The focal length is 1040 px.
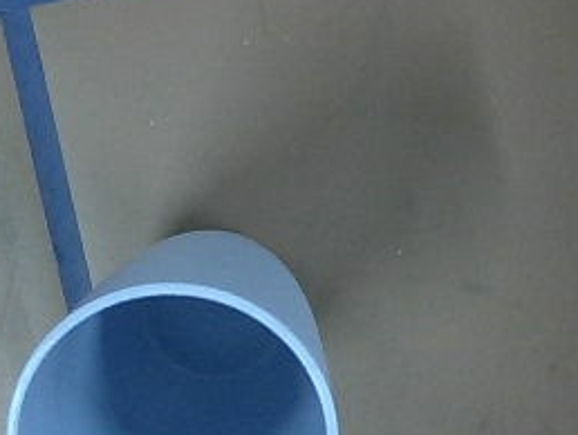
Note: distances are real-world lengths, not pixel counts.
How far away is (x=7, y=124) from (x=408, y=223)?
13.4 cm

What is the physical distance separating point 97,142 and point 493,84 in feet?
0.424

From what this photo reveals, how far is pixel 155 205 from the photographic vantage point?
13.42 inches

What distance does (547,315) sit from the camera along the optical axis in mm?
345

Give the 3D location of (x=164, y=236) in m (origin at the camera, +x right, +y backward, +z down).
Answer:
(-0.041, -0.343, 0.006)

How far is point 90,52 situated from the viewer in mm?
330

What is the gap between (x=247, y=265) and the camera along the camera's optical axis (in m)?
0.291

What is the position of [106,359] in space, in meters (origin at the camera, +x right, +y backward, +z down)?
(-0.056, -0.322, 0.043)

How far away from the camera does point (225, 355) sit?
0.350m

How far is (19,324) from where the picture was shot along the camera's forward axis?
352 mm

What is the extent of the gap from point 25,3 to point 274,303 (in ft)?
0.452

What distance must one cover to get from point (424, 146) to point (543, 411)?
0.099 metres

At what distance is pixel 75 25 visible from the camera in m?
0.328

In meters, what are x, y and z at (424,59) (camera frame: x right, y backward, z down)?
(0.043, -0.327, -0.050)

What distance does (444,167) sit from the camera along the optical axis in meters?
0.335

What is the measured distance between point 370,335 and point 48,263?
110mm

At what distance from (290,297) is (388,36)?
92mm

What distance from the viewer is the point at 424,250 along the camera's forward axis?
0.341 m
